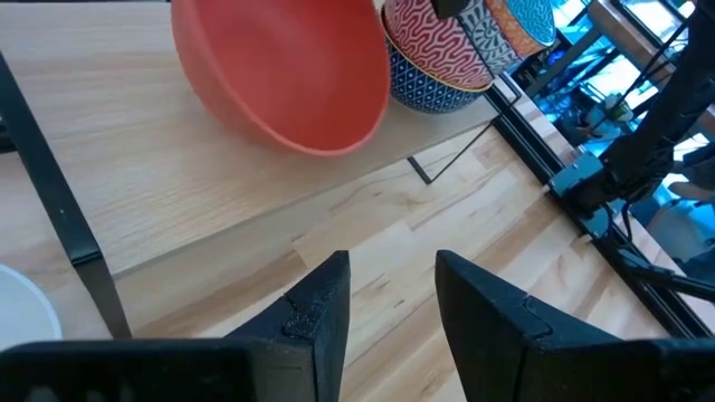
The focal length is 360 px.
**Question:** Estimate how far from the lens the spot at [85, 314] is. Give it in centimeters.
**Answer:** 29.1 cm

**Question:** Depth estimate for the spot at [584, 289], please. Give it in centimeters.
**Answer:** 56.5 cm

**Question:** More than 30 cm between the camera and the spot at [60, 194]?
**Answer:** no

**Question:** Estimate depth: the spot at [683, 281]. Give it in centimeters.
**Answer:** 56.2 cm

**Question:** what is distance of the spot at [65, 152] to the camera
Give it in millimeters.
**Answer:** 195 mm

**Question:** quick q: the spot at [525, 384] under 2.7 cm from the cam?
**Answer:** no

